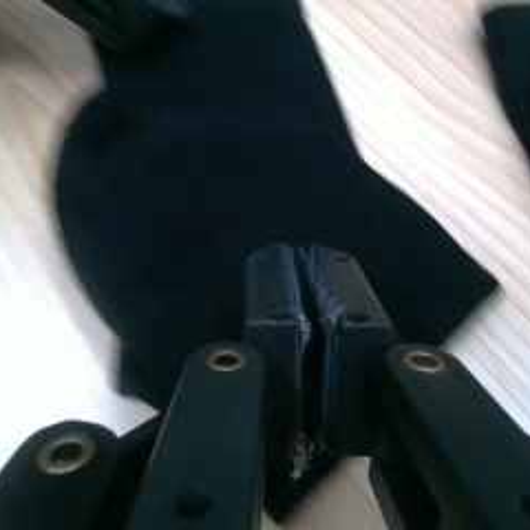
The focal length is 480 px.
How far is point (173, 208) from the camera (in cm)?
12.2
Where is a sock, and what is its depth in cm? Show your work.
Position in the image: (213, 171)
Edges: (78, 271), (357, 154)
Span in pixels = sqrt((357 - 78)**2 + (271 - 154)**2) = 303 px
True span ~ 8.9 cm
Distance from the camera = focal length * true span / span in pixels = 480 * 8.9 / 303 = 14.1 cm
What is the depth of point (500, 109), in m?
0.158
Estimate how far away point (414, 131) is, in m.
0.155
